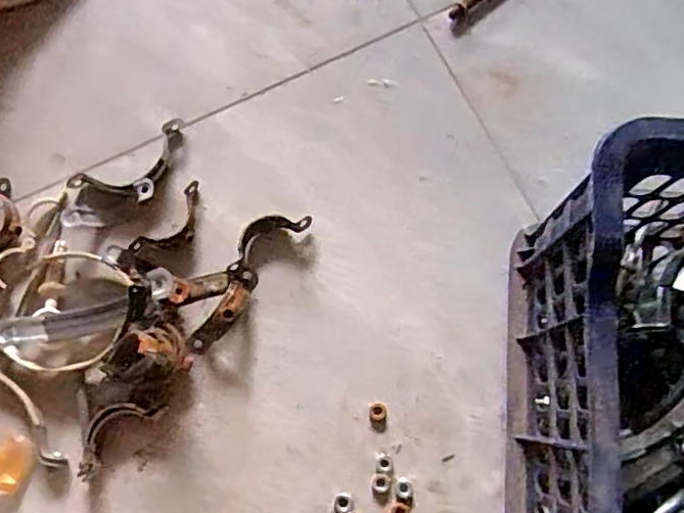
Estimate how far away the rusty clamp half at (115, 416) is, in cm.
46.9
